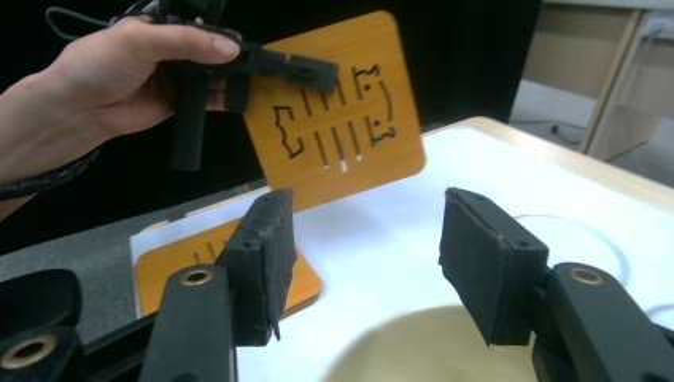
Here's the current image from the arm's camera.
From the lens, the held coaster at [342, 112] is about twenty-nine centimetres away.
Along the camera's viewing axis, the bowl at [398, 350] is fourteen centimetres out.
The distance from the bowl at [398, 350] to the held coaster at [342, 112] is twenty centimetres.
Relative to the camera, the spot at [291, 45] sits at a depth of twenty-eight centimetres.
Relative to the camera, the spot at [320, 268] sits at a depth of thirty-three centimetres.
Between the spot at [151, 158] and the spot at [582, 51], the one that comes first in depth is the spot at [151, 158].
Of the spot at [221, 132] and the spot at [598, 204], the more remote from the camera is the spot at [221, 132].
